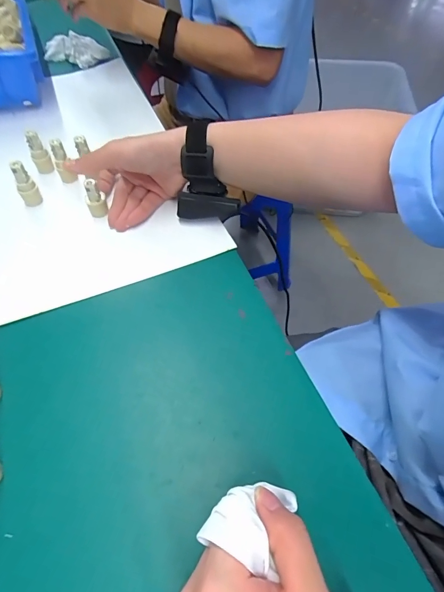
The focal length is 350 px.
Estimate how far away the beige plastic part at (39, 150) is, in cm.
44.3
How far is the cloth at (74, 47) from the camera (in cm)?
63.3
